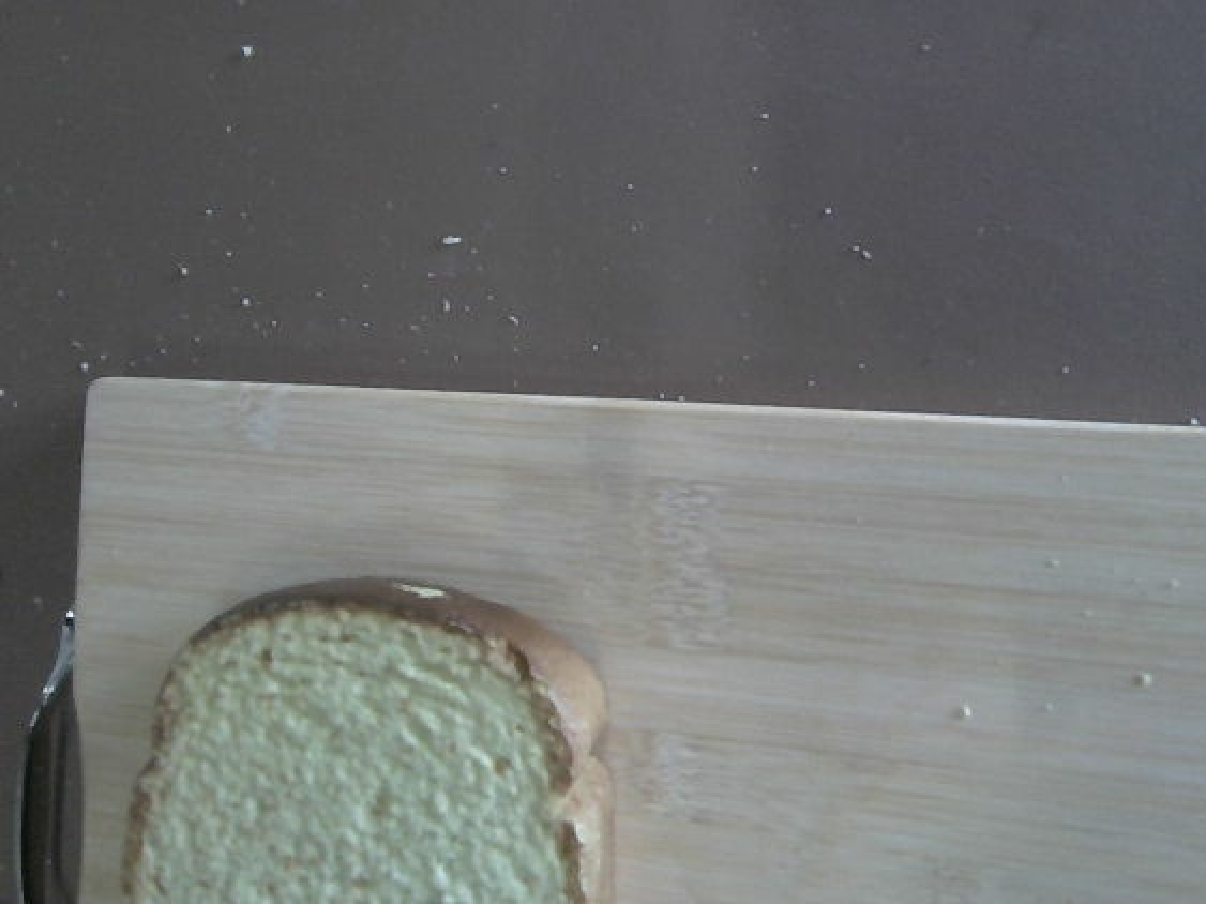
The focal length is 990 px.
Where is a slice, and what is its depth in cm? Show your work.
Location: (369, 737)
Edge pixels: (155, 741), (594, 741)
Apparent span = 594 - 155 = 439 px
Real span ≈ 10.4 cm
Distance = focal length * real span / apparent span = 990 * 10.4 / 439 = 23.5 cm
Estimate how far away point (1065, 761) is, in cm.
20.7
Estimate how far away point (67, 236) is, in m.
0.282
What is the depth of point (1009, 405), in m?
0.226
